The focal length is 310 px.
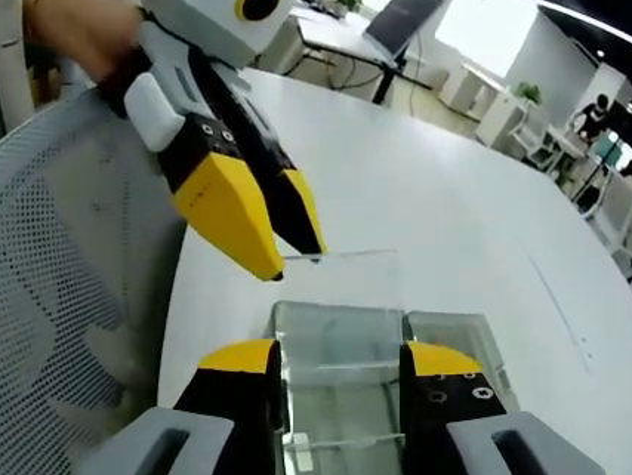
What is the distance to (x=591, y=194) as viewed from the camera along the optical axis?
8.751ft

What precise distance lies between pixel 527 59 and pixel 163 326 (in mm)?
5947

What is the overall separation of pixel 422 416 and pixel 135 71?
0.184 meters

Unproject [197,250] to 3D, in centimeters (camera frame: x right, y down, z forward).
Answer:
(-11.5, 1.5, 28.9)

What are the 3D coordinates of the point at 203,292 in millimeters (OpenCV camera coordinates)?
(-99, 50, 263)

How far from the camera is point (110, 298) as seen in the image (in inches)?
7.85

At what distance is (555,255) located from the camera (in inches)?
21.28

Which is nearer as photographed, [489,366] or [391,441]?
[391,441]

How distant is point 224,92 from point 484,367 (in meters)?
0.323

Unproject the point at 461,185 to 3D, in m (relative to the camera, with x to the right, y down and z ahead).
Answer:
(0.297, -0.102, 0.588)

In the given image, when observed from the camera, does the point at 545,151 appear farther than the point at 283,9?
Yes

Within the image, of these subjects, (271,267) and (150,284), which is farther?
(150,284)

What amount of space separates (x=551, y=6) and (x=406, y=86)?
307.1 centimetres

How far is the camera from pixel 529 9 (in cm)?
319.0

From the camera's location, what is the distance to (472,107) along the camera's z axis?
12.840ft

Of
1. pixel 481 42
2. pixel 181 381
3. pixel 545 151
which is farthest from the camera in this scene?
pixel 481 42

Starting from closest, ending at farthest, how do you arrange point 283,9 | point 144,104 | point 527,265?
1. point 144,104
2. point 283,9
3. point 527,265

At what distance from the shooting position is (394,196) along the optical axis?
0.470 metres

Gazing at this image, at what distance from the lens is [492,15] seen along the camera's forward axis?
134.24 inches

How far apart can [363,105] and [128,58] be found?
2.213 feet

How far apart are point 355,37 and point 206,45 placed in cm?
95.2

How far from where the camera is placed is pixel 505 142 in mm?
3098

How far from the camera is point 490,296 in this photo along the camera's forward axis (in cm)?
37.9
